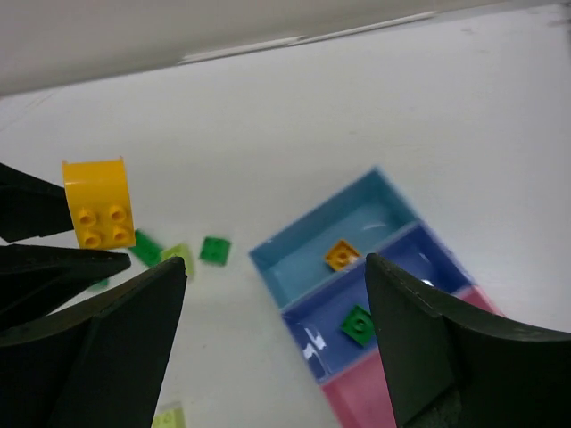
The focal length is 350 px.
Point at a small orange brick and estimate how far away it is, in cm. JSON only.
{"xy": [342, 255], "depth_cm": 40.1}
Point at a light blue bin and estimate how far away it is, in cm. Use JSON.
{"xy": [366, 223], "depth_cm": 42.1}
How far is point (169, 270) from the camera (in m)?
0.129
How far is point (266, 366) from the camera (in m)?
0.403
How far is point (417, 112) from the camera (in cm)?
45.6
